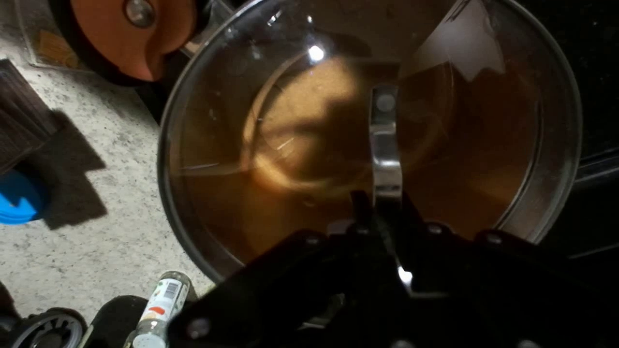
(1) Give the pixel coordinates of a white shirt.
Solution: This photo doesn't show any white shirt.
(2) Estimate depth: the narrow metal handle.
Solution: Somewhere near 14.9 cm.
